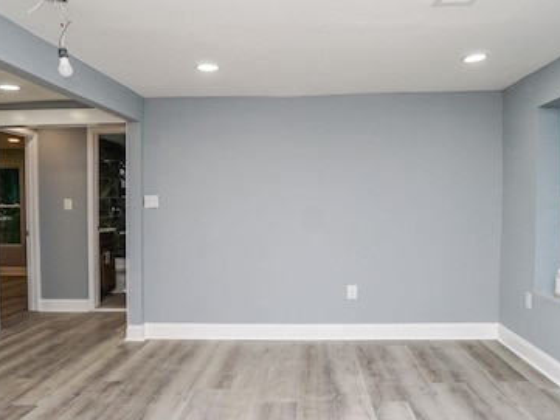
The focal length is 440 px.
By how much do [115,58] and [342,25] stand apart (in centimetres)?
157

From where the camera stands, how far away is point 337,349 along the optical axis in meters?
3.74

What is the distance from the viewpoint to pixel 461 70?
10.6ft

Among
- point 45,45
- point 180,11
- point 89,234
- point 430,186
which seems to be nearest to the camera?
point 180,11

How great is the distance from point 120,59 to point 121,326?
2.84 metres

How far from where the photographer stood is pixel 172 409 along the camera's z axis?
2.69m

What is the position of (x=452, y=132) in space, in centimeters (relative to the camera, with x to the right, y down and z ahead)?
(158, -71, 392)

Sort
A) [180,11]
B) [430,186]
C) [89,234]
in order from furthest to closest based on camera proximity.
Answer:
[89,234] > [430,186] > [180,11]

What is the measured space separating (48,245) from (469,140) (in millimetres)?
4881

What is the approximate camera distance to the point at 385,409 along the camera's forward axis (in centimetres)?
259

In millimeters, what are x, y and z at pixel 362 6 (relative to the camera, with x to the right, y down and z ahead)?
(412, -1007, 2160)

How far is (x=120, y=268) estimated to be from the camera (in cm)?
631

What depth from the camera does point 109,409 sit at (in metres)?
2.72

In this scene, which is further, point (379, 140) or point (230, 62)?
point (379, 140)

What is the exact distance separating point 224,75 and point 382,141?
1.55 metres

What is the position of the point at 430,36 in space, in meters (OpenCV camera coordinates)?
(0.89, -1.02, 2.54)

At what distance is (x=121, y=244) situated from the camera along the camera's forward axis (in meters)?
6.43

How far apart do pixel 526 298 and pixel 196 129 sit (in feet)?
10.6

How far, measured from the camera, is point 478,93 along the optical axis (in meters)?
3.89

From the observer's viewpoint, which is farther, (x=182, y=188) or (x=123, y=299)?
(x=123, y=299)

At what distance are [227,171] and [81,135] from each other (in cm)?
232

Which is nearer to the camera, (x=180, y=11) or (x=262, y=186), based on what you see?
(x=180, y=11)

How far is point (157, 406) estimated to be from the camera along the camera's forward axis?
274cm
